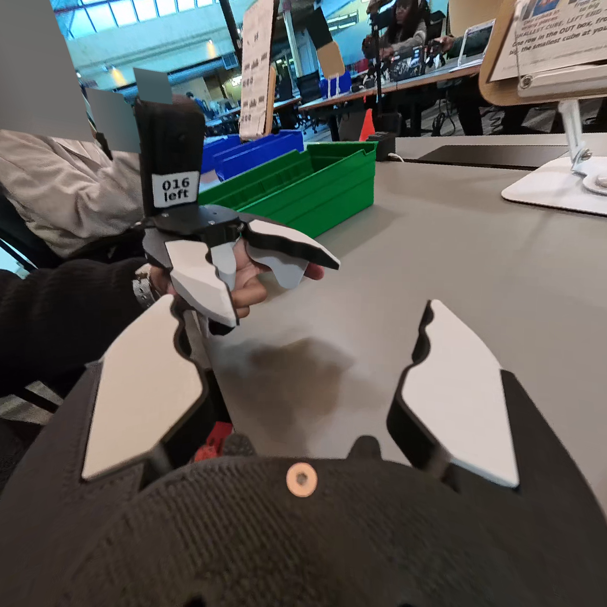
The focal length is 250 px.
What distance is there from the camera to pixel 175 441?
0.063 m

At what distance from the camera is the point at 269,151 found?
2.638 ft

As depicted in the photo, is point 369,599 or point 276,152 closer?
point 369,599

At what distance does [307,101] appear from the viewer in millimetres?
4463

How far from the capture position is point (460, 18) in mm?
1402

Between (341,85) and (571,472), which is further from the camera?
(341,85)

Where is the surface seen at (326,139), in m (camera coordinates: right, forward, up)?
(0.391, 4.405, 2.830)

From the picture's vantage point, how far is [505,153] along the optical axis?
19.69 inches

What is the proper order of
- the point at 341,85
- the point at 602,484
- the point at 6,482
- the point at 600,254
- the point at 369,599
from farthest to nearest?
the point at 341,85
the point at 600,254
the point at 6,482
the point at 602,484
the point at 369,599

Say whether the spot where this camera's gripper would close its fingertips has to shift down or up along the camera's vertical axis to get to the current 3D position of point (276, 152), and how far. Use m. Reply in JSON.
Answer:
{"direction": "up", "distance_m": 0.477}

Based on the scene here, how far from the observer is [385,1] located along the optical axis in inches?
55.72

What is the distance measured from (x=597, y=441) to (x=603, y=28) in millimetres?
367

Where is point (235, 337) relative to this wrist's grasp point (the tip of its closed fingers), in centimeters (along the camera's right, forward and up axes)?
(-8.3, 16.8, -4.9)

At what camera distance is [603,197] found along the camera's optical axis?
1.047 ft

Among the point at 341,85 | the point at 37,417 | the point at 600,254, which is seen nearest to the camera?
the point at 600,254

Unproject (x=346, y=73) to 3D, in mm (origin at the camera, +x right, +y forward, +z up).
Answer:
(398, 2331, 2108)

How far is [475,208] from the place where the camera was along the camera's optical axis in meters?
0.385

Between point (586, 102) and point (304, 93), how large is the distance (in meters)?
4.039

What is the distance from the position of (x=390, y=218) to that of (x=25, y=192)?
97.4 cm

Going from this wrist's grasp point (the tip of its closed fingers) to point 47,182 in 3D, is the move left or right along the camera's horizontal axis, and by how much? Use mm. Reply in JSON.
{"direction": "left", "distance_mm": 723}

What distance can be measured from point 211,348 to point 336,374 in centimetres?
16.1

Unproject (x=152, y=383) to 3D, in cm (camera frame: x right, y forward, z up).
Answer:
(-4.4, 7.4, -2.3)

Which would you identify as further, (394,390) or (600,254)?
(600,254)

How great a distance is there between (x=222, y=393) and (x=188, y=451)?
20.2 centimetres

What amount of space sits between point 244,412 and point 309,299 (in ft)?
0.508

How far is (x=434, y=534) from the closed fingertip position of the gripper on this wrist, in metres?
0.114

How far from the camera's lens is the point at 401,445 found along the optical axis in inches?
2.89
